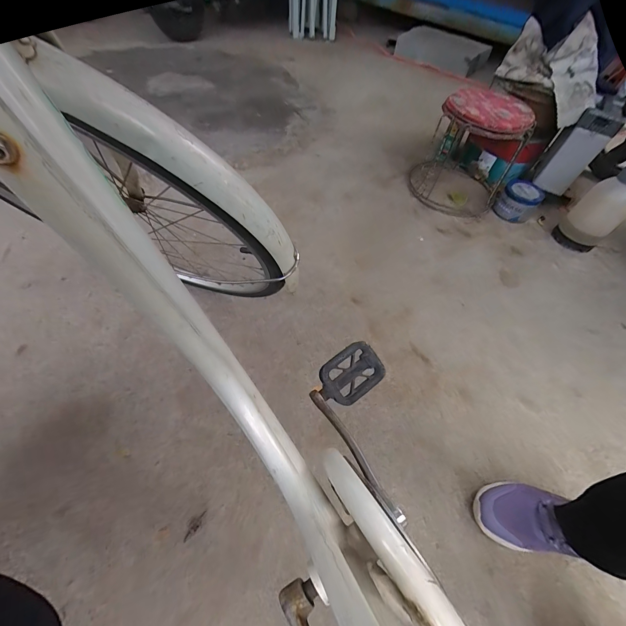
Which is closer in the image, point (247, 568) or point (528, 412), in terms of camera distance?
point (247, 568)

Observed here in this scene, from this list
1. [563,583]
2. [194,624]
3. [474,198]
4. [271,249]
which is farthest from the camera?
[474,198]

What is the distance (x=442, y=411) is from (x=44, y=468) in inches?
30.80

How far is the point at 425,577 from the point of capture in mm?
237

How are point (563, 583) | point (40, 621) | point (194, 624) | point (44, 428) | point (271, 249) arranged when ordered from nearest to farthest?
point (40, 621)
point (271, 249)
point (194, 624)
point (563, 583)
point (44, 428)

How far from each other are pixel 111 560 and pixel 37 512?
159 mm

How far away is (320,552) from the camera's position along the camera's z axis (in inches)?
9.26

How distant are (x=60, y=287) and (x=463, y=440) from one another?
3.339ft

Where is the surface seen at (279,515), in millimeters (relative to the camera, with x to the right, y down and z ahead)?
(-60, 359, 547)

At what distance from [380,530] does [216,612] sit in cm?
41.0

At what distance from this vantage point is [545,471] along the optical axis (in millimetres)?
626

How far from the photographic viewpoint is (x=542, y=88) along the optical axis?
958 mm

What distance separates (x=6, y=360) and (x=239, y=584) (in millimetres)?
655

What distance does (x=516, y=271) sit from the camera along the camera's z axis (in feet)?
3.08

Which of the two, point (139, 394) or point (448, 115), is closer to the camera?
point (139, 394)

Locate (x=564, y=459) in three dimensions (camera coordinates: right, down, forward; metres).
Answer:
(0.523, 0.304, 0.643)

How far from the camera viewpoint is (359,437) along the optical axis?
63.5 cm

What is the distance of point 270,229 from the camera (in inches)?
15.34

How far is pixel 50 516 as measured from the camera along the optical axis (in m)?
0.53

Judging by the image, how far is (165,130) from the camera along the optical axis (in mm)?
294

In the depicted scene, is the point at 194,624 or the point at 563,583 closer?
the point at 194,624

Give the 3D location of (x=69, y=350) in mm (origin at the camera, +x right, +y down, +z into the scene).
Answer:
(-545, 83, 692)

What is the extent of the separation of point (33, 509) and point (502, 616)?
797mm
